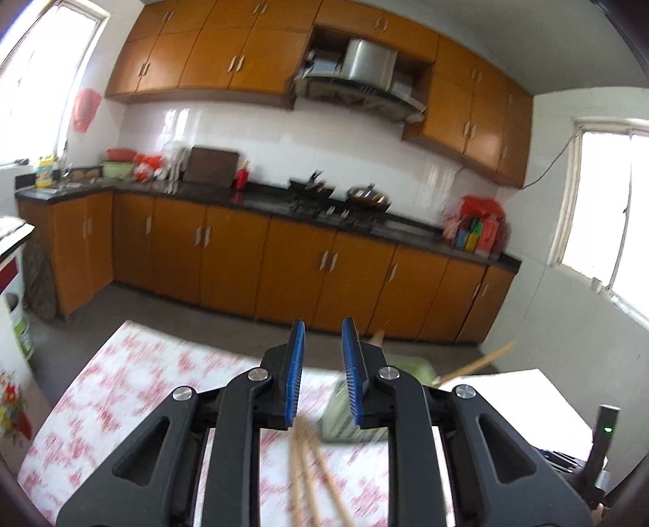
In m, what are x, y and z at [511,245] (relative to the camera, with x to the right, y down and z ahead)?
(1.646, -0.162, 1.740)

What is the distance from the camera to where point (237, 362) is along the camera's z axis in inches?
17.11

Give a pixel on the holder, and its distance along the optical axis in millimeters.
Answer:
(344, 409), 275 millimeters

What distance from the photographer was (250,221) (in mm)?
1362

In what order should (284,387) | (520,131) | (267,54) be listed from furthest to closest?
(520,131) > (267,54) > (284,387)

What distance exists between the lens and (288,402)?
2.86 inches

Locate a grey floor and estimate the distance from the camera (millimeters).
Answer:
[195, 320], 1440 millimeters

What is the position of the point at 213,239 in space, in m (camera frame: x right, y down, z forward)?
(-0.648, -0.140, 1.377)

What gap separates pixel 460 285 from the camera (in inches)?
63.66

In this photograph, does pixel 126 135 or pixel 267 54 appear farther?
pixel 126 135

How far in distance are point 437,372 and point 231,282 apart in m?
1.503

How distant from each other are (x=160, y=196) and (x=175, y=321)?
0.784m

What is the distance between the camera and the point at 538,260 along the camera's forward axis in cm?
142.0

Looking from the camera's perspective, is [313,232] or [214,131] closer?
[313,232]

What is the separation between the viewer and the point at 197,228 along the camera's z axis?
4.402 ft

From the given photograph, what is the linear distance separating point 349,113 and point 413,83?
664 mm

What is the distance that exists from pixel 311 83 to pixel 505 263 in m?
1.993

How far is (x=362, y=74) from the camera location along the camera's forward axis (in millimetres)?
1335

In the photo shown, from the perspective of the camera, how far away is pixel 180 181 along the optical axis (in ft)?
5.375

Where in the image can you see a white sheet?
(523, 401)
